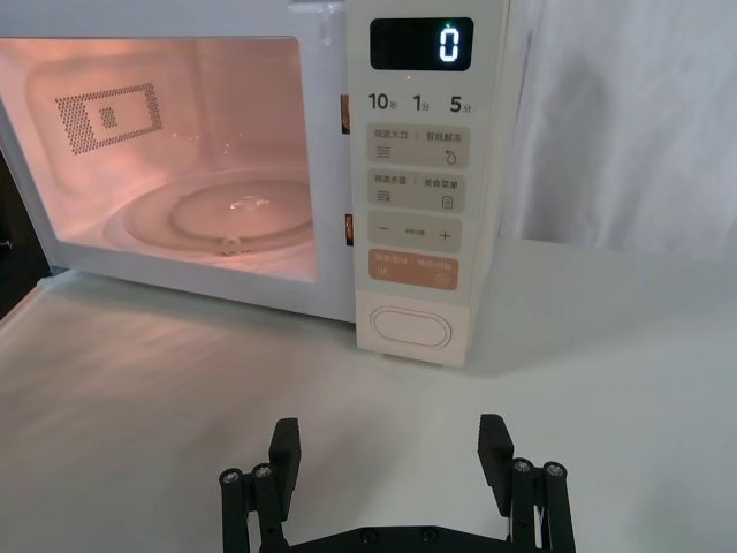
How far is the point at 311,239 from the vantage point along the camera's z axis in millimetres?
418

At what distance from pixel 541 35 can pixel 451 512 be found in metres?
0.497

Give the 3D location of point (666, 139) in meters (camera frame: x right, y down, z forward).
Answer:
(0.336, -0.156, 0.505)

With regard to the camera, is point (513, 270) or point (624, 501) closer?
point (624, 501)

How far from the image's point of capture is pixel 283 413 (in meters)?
0.305

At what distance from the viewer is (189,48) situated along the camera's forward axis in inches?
22.02

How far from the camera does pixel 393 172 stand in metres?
0.264

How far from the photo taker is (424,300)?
0.988ft

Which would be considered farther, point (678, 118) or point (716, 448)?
point (678, 118)

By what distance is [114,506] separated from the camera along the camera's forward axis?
248 millimetres

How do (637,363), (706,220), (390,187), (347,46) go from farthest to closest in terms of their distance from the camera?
(706,220)
(637,363)
(390,187)
(347,46)

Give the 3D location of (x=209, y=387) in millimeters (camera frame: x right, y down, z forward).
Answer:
(-114, 78, 325)

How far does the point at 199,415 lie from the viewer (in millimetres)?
303

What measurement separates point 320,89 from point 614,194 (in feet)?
1.438

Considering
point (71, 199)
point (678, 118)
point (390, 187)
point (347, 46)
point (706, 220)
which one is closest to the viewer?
point (347, 46)

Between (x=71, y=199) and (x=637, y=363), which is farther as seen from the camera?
(x=71, y=199)

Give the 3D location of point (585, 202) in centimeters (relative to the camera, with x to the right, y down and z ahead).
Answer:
(27.2, -9.6, 56.3)

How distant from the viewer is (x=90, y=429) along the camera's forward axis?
29.4 cm

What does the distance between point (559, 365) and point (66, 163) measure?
48.6cm

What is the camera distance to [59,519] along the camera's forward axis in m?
0.242

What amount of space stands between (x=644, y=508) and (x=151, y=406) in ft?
1.012

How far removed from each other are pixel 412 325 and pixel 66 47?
1.369 ft

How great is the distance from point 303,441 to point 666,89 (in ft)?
1.693
